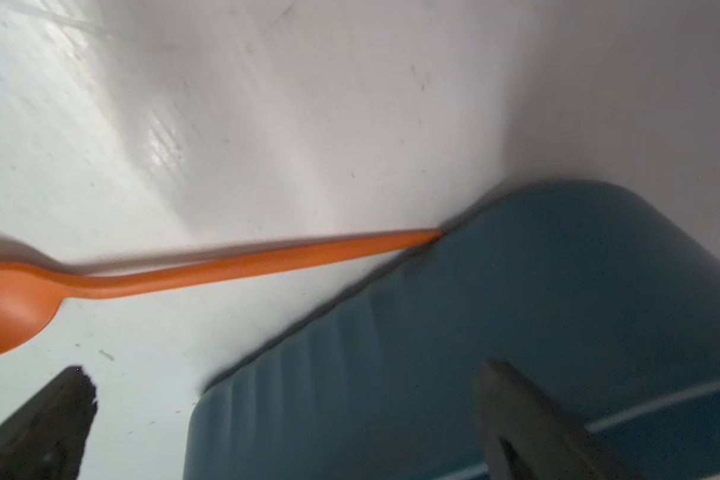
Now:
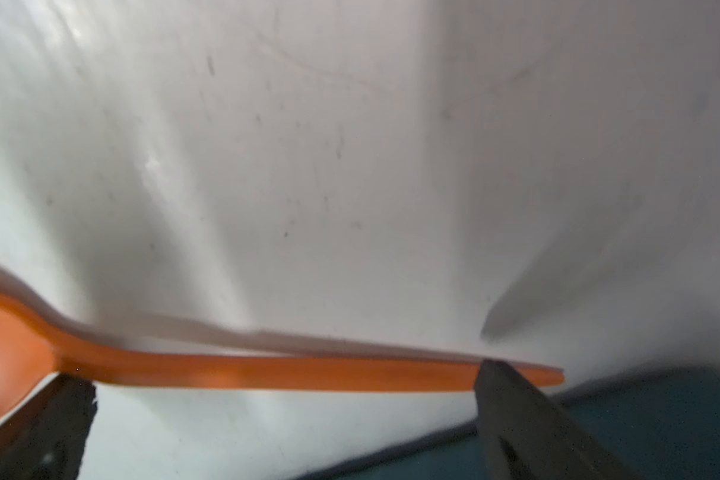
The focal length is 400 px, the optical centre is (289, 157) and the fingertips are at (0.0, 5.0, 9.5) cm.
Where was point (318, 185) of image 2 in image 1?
[186, 118]
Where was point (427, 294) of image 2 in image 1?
[302, 183]
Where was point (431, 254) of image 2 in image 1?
[290, 152]
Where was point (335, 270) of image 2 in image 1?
[229, 181]
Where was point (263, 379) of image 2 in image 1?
[211, 274]
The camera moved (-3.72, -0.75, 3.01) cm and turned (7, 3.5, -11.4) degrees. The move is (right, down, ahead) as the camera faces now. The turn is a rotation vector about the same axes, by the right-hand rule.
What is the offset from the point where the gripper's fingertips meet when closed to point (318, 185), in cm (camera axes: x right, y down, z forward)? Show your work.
Same point in image 1: (186, 118)
Lens distortion: small
Without the rotation = (186, 118) rotated by (-7, -3.5, 11.4) degrees = (166, 144)
Parallax in x = 166 - 318 = -152 px
Pixels from centre = 166 - 289 = -123 px
Depth = (focal length × move right - pixels from centre × move ahead) / parallax = (400 × (-3.72) - (-123) × 3.01) / (-152) = (-1488 - (-370.23)) / (-152) = -1117.77 / (-152) = 7.4 cm
Right of the camera = (x - centre x) × depth / focal length = (318 - 289) × 7.4 / 400 = 0.5 cm
Down from the camera = (y - centre y) × depth / focal length = (185 - 157) × 7.4 / 400 = 0.5 cm
Offset = (right, down, depth) - fingertips = (0.5, 0.5, 7.4) - (0.0, 5.0, 9.5) = (0.5, -4.5, -2.1) cm
Between the fingers? no
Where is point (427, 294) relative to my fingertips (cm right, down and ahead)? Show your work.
Same point in image 1: (302, 183)
Lens distortion: small
Without the rotation = (302, 183) rotated by (-7, -3.5, 11.4) degrees = (267, 232)
Parallax in x = 267 - 427 = -160 px
Pixels from centre = 267 - 289 = -22 px
Depth = (focal length × move right - pixels from centre × move ahead) / parallax = (400 × (-3.72) - (-22) × 3.01) / (-160) = (-1488 - (-66.22)) / (-160) = -1421.78 / (-160) = 8.9 cm
Right of the camera = (x - centre x) × depth / focal length = (427 - 289) × 8.9 / 400 = 3.1 cm
Down from the camera = (y - centre y) × depth / focal length = (294 - 157) × 8.9 / 400 = 3.0 cm
Offset = (right, down, depth) - fingertips = (3.1, 3.0, 8.9) - (0.0, 5.0, 9.5) = (3.1, -2.0, -0.6) cm
Between the fingers? no
